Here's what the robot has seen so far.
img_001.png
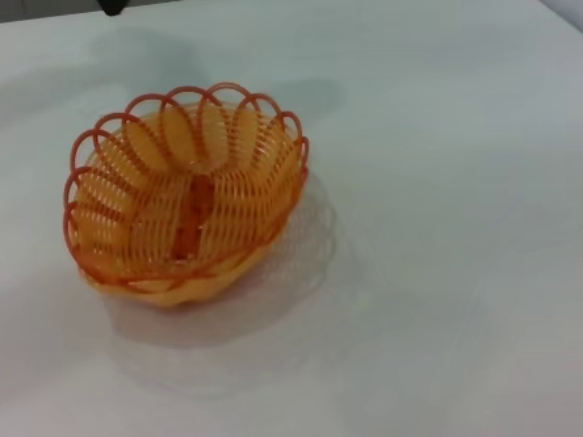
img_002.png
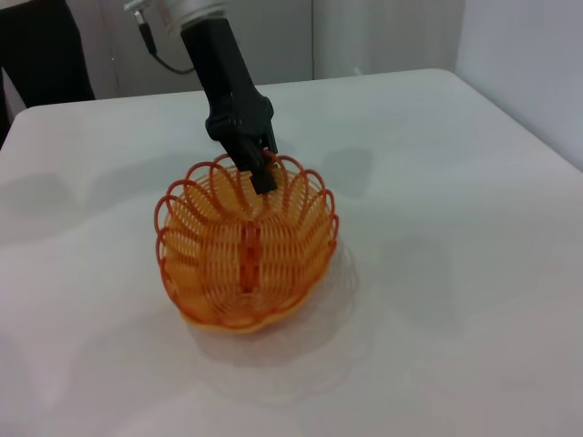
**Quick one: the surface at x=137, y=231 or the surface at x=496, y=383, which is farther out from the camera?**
the surface at x=137, y=231

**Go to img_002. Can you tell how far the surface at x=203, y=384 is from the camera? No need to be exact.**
365 mm

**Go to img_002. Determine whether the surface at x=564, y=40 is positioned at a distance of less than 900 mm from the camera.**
yes

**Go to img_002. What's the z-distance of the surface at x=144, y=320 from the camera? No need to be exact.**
412 mm

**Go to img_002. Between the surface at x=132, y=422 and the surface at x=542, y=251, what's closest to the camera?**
the surface at x=132, y=422

